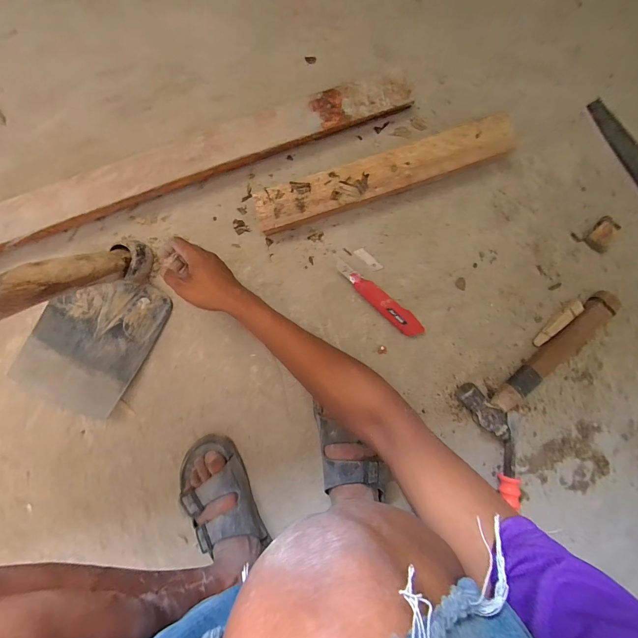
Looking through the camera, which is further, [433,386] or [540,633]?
[433,386]

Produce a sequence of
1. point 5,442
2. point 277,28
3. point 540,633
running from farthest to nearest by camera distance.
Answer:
1. point 5,442
2. point 277,28
3. point 540,633

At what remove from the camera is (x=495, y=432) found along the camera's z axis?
514mm

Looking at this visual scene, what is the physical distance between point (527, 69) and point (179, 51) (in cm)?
54.6

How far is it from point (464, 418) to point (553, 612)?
377mm

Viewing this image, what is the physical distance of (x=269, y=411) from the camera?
532 millimetres

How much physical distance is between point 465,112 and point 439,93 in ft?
0.17

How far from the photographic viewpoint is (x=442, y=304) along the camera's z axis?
51.6 centimetres

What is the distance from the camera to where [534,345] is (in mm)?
521

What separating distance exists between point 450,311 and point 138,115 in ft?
1.94

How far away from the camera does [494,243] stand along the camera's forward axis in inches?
19.94

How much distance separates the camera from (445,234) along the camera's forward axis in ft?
1.67

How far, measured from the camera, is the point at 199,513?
1.584ft

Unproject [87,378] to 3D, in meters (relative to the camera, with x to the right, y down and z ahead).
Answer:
(-0.371, 0.095, 0.498)

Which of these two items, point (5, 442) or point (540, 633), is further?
point (5, 442)

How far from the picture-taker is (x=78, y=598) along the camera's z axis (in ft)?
0.79

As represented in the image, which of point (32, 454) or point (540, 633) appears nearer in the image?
point (540, 633)

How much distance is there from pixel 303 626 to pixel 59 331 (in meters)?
0.57

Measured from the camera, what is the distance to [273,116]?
1.513ft

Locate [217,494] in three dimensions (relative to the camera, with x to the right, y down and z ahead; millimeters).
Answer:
(-158, 271, 480)

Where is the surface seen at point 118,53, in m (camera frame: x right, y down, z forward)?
(-0.310, -0.409, 0.478)

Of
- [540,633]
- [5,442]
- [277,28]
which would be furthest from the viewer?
[5,442]

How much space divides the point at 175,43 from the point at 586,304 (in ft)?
2.52
